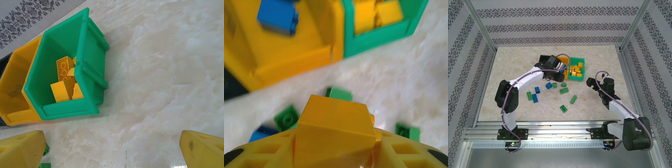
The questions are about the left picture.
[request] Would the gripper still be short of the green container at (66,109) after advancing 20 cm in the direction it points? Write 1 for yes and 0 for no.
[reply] 0
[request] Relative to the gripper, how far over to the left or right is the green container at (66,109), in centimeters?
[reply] left by 7.3 cm
